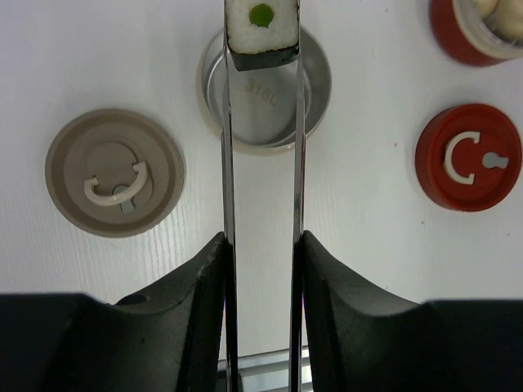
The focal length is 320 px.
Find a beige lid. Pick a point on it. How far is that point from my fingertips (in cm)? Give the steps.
Where the fingertips would meet: at (262, 237), depth ≈ 14.9 cm
Beige lid: at (115, 171), depth ≈ 28.4 cm
Forward = object depth − fingertip depth = 28.4 − 14.9 = 13.5 cm
Right of the fingertips ≈ -13.2 cm
Down from the fingertips ≈ -4.2 cm
Straight-line distance = √(forward² + right² + down²) = √(13.5² + (-13.2)² + (-4.2)²) = 19.3 cm
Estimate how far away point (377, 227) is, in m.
0.35
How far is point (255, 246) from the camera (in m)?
0.33
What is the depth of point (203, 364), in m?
0.09
